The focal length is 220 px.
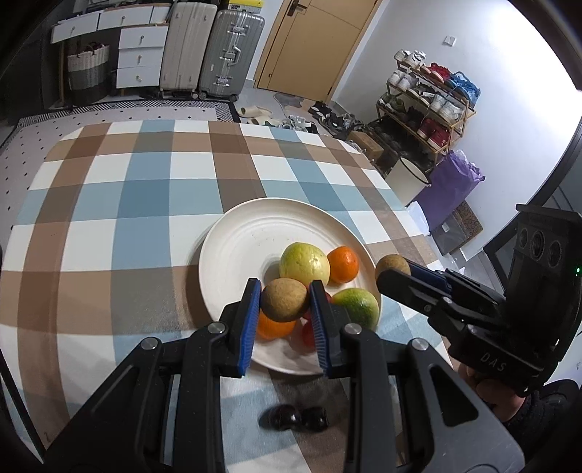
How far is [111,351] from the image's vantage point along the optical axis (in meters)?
0.123

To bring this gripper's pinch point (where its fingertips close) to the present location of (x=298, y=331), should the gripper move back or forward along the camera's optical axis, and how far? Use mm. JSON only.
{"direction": "forward", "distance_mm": 67}

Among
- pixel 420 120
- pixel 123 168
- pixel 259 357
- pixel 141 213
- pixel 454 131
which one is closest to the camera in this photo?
pixel 259 357

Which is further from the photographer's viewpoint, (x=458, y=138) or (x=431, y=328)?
(x=458, y=138)

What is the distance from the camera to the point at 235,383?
0.150 metres

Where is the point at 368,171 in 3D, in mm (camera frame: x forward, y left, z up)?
(484, -195, 132)

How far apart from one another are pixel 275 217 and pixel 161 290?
153 mm

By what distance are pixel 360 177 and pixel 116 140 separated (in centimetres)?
47.0

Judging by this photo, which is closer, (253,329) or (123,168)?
(253,329)

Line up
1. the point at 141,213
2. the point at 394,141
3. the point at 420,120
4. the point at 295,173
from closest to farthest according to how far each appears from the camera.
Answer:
the point at 141,213, the point at 295,173, the point at 420,120, the point at 394,141

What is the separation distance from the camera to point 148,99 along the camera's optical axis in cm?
120.4

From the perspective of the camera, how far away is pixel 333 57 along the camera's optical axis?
1.824 meters

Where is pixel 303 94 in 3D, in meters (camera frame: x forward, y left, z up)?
(2.148, -0.209, 1.467)

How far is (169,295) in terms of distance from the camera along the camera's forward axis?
17.7cm

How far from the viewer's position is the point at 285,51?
65.32 inches

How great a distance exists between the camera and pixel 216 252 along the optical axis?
0.207 meters

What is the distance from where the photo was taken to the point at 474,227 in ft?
3.561

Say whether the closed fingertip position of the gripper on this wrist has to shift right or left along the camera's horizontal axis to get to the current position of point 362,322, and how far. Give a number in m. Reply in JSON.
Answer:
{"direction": "right", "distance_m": 0.069}

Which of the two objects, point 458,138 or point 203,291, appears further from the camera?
point 458,138

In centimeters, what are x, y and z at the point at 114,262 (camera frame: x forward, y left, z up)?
(17.1, 16.6, -3.4)

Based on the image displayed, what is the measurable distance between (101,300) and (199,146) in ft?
0.884

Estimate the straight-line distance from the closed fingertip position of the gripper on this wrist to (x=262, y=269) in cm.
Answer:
9.9

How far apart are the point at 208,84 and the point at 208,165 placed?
146.5 cm

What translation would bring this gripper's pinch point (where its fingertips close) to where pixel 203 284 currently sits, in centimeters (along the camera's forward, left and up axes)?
(4.0, 6.6, -1.1)

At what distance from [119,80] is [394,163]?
2.078 m

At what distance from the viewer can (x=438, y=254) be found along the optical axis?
1.212m

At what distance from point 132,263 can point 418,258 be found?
0.424m
